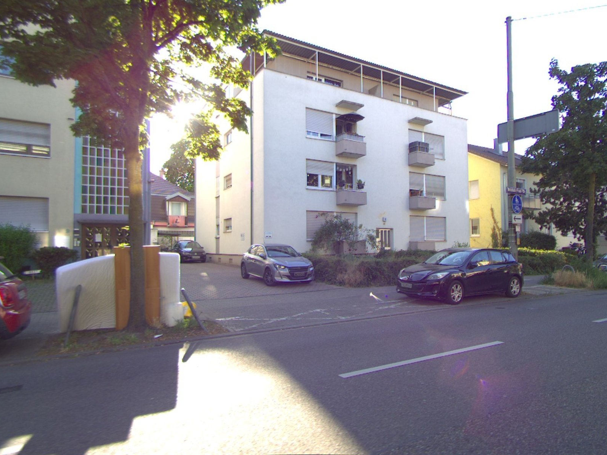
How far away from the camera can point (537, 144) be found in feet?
51.5

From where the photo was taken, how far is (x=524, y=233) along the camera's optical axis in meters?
27.3

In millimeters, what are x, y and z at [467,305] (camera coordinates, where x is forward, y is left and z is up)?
(9338, -4152, -1904)

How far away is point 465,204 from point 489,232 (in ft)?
15.3

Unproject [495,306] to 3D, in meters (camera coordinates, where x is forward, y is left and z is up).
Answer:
(8.86, -4.63, -1.84)

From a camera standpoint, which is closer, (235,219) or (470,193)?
(235,219)

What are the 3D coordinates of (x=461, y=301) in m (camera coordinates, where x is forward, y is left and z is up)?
(9.80, -4.21, -1.90)

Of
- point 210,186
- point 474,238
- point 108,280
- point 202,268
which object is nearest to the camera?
point 108,280

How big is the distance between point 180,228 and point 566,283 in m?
33.4

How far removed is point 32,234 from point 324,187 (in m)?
13.7

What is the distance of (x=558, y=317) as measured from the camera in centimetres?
739

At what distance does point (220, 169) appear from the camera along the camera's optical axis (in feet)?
85.2

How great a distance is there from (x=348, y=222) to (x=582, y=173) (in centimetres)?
1094

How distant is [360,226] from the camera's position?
74.6 feet

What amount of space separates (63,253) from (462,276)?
1386 centimetres

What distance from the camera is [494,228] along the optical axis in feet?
98.3

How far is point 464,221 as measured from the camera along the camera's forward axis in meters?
27.6

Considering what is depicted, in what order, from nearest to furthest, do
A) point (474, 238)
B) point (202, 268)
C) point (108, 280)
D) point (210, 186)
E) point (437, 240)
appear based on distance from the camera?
1. point (108, 280)
2. point (202, 268)
3. point (437, 240)
4. point (210, 186)
5. point (474, 238)

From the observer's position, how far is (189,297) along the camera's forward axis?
1050 cm

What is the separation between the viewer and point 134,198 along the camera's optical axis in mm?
6665

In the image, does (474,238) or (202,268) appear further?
(474,238)

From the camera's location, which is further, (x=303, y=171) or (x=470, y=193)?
(x=470, y=193)

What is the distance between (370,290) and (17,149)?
13971 mm
